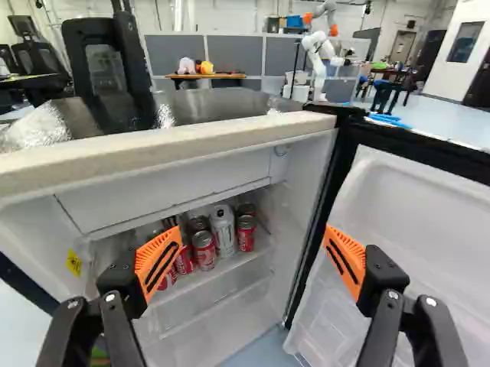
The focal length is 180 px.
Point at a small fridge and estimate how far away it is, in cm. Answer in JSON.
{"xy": [407, 191], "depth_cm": 23.7}
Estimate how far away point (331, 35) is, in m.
2.730
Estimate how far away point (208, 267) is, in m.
0.477
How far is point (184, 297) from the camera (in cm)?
46.6
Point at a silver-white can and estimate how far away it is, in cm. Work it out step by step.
Location: (222, 215)
Edge pixels: (213, 232), (234, 229)
Size in the image = sqrt((234 - 213)**2 + (232 - 229)**2) = 21 px
Real size ~ 5.4 cm
Distance from the camera = focal length * real size / size in the image = 180 * 5.4 / 21 = 46.3 cm
